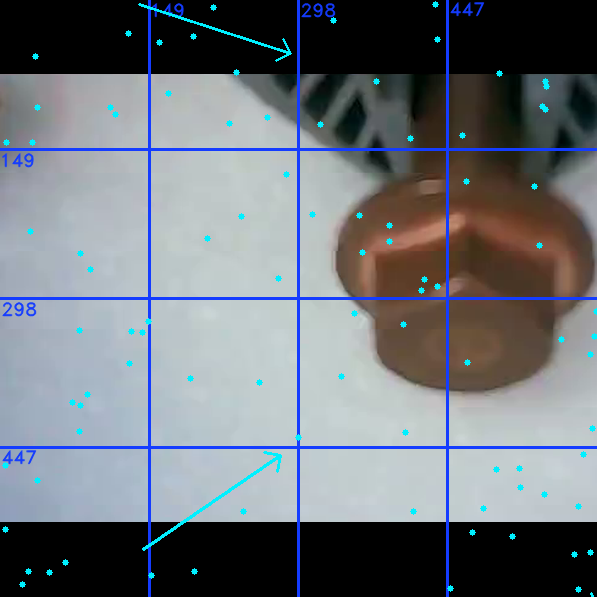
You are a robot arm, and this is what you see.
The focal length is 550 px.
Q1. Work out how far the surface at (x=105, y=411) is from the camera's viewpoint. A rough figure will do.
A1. 6in.

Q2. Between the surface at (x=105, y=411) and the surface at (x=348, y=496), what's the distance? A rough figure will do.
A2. 3in.

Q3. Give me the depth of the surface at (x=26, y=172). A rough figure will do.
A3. 5in.

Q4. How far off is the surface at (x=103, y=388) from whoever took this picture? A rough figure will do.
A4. 6in.

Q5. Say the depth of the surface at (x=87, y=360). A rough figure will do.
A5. 6in.

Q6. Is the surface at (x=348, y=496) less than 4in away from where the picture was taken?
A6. No.

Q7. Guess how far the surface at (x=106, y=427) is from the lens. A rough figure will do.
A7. 6in.

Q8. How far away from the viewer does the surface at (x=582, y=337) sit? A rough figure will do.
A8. 5in.

